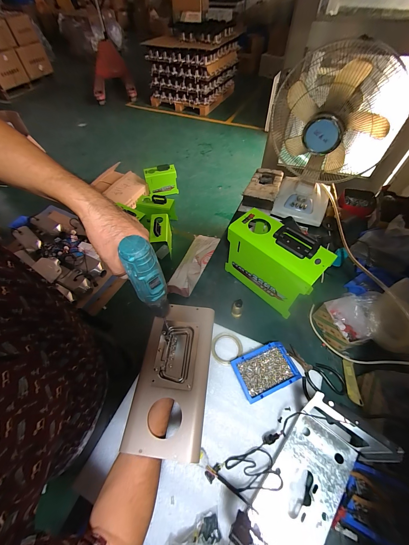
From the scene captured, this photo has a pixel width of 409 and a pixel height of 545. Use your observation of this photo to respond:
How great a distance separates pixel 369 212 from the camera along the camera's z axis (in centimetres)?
104.1

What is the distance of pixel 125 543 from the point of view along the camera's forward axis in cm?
28.9

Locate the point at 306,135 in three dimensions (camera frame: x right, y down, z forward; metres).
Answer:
(0.353, -0.473, 0.758)

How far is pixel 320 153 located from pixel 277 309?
1.907 feet

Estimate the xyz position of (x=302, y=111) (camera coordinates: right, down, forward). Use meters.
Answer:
(0.349, -0.576, 0.787)

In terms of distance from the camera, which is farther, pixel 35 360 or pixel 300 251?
pixel 300 251

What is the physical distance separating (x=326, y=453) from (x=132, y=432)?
1.507 ft

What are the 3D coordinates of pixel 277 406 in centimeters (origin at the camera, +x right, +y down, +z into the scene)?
(20.6, 37.8, 62.1)

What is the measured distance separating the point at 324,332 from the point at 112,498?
68.0cm

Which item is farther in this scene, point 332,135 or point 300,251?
point 332,135

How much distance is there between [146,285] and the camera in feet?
1.094

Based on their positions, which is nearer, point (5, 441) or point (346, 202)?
point (5, 441)

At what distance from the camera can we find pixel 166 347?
18.42 inches

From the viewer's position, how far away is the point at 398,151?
1186mm

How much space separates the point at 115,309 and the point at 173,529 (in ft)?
4.172

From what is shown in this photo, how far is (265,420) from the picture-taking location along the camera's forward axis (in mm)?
602

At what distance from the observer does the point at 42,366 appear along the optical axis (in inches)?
10.22

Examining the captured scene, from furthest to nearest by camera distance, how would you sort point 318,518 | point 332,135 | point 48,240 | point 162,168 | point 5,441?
point 162,168
point 48,240
point 332,135
point 318,518
point 5,441

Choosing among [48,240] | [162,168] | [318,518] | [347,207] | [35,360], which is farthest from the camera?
[162,168]

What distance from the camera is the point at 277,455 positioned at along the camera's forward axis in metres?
0.540

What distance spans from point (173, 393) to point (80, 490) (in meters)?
0.399

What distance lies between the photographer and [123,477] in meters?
0.344

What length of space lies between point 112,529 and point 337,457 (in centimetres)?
49.2
